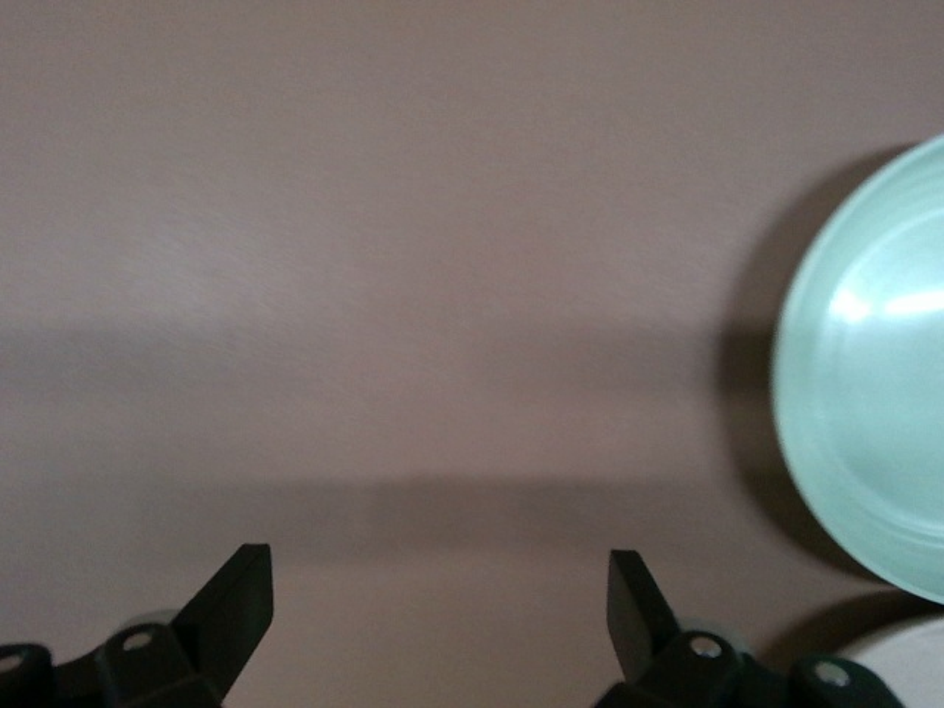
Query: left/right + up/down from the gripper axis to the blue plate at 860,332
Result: Shift 17.4 cm to the right and 6.7 cm up.
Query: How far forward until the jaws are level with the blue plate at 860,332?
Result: Roughly 8.4 cm.
